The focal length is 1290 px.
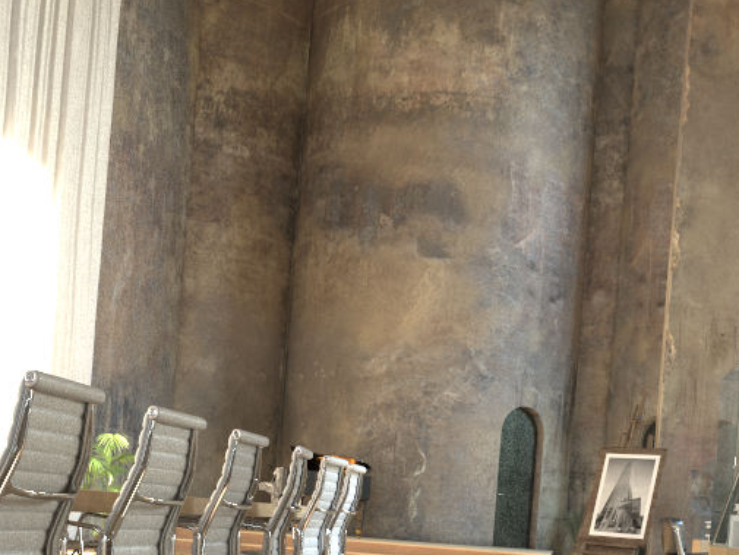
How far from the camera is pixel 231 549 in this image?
5.00m

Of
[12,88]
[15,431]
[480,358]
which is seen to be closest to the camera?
[15,431]

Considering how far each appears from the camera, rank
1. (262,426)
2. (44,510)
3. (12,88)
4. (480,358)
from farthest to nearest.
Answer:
1. (262,426)
2. (480,358)
3. (12,88)
4. (44,510)

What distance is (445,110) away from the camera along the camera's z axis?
20997 millimetres

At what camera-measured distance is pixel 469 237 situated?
20634mm

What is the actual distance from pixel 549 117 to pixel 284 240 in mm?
4921

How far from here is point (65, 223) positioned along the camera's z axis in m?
16.2

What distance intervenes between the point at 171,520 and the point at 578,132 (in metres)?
18.5

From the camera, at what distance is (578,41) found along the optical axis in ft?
72.2

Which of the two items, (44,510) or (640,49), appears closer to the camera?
(44,510)

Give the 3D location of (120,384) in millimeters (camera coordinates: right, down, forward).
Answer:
(-3556, 1534, 18664)

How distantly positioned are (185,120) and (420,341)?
512 cm

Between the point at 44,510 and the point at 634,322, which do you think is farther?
the point at 634,322

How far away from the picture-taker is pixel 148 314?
1978cm

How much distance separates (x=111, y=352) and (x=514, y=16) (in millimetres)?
8377

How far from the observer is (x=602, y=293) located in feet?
72.2

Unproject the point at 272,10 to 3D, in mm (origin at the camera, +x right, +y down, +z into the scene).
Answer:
(-1580, -4344, 22786)

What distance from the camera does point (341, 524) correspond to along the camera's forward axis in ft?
24.8

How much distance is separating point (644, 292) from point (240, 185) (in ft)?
22.5

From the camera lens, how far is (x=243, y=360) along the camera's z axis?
21.7 m

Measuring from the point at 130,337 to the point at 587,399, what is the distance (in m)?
7.72

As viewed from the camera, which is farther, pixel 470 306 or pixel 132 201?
pixel 470 306

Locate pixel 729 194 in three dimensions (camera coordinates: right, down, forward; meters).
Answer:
(3.75, -0.86, 13.58)
